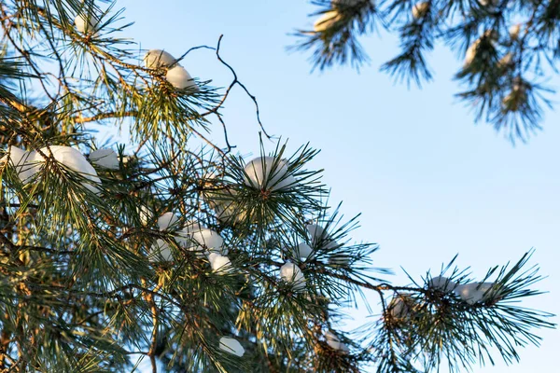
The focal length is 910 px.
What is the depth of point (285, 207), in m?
1.356
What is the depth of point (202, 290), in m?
1.398
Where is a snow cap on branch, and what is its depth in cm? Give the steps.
Location: (72, 163)
Opposite edges: (45, 146), (100, 182)
Apparent span = √((100 − 45)² + (182 − 146)²) = 66 px
Real span ≈ 8.5 cm
Distance = focal length × real span ÷ apparent span = 910 × 8.5 ÷ 66 = 117.2 cm
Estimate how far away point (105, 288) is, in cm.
127.6
